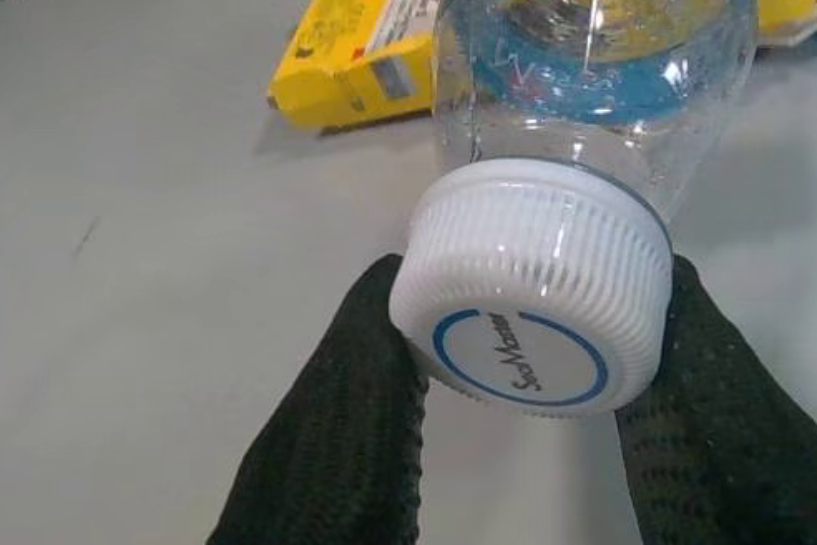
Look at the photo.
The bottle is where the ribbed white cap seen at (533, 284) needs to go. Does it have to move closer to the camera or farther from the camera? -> farther
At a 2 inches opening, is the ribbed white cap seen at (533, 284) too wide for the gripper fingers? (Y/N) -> N
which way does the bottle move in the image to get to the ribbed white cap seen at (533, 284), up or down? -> down
